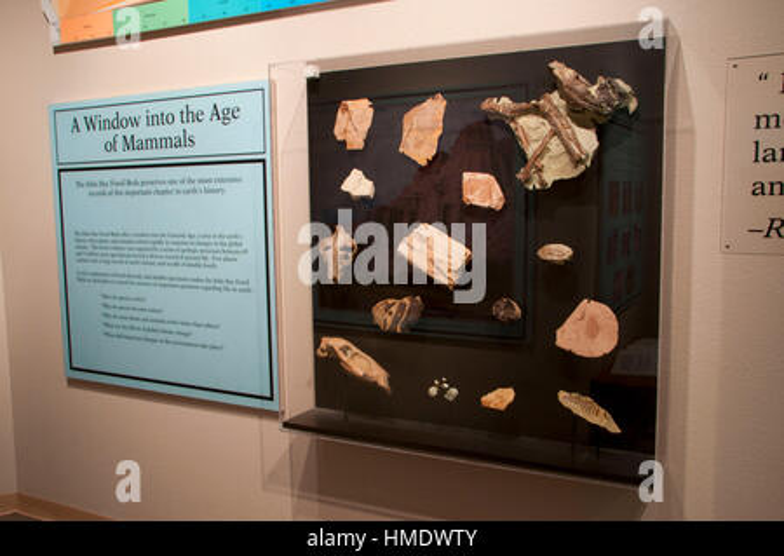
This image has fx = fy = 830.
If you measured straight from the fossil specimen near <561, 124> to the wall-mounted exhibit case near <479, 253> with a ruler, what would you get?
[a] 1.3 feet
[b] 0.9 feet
[a]

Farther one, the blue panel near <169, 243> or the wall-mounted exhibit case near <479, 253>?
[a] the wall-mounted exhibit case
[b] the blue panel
[b]

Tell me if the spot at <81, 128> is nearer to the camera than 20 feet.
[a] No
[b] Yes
[b]

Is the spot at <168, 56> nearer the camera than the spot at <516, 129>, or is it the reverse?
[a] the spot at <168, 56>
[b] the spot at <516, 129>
[b]

